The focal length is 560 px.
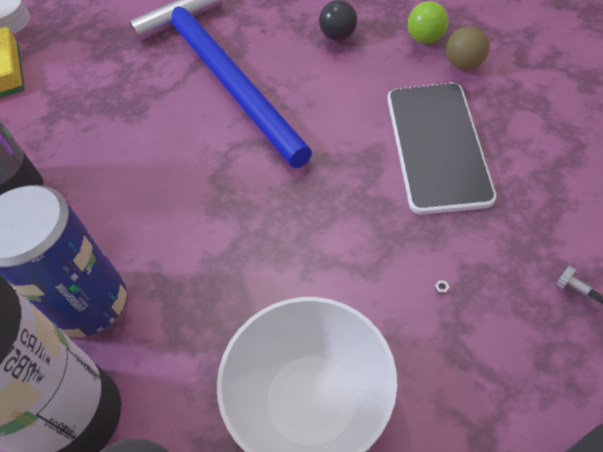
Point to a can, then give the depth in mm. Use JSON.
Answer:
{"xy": [53, 260], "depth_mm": 373}

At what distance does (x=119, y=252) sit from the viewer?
502mm

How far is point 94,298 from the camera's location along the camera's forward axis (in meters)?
0.425

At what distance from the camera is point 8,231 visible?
37.0cm

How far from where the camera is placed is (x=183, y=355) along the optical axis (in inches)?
17.34

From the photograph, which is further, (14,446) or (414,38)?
(414,38)

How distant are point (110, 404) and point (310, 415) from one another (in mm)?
143

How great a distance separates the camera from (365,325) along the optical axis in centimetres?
39.1

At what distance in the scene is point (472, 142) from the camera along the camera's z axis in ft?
1.723

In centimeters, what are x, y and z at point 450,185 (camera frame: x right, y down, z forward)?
(13.2, -3.6, 49.9)

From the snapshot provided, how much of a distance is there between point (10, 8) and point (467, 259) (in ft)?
2.041

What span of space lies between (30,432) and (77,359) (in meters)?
0.050

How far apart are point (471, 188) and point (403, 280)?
0.108 m

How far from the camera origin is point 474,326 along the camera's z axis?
432 millimetres

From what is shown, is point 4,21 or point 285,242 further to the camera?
point 4,21

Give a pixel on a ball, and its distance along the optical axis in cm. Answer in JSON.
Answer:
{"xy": [427, 23], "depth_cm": 58.9}

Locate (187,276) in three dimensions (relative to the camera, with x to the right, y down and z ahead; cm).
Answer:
(-9.7, 4.4, 48.1)

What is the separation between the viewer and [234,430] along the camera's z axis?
355 mm

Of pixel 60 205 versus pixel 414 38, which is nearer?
pixel 60 205
